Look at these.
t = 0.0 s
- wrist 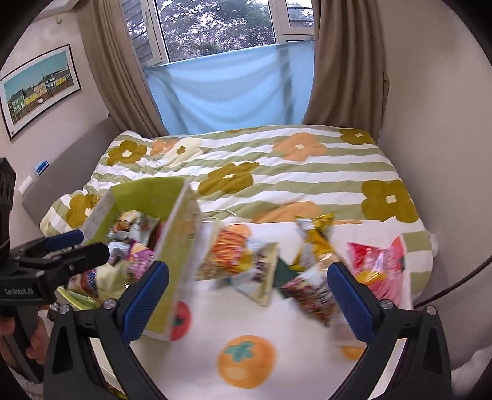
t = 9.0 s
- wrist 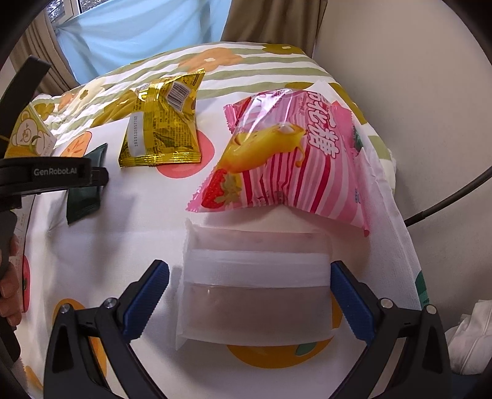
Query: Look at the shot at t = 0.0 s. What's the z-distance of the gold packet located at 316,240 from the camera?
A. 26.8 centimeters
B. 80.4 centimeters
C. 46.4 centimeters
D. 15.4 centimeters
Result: A
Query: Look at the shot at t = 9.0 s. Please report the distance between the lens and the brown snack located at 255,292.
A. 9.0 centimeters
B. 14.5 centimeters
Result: A
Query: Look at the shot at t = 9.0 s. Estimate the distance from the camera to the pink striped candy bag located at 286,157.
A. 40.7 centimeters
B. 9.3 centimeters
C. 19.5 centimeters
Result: B
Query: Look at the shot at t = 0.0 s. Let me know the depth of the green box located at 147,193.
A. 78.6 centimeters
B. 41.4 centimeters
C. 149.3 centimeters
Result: B
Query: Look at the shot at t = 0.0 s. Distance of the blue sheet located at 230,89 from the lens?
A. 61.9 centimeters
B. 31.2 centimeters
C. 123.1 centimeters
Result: C
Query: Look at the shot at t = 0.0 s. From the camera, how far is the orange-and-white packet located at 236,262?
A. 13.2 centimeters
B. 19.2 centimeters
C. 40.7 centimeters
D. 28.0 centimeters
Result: D
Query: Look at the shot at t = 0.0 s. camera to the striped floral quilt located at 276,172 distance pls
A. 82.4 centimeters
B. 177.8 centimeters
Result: A
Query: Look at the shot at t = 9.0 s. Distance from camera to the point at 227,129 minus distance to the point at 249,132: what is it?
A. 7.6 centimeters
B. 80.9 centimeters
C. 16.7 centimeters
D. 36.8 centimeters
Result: A
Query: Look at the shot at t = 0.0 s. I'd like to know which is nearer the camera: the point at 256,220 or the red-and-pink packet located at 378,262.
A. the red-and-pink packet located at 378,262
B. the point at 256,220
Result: A
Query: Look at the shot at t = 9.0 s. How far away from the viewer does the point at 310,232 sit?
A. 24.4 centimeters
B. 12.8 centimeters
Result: B
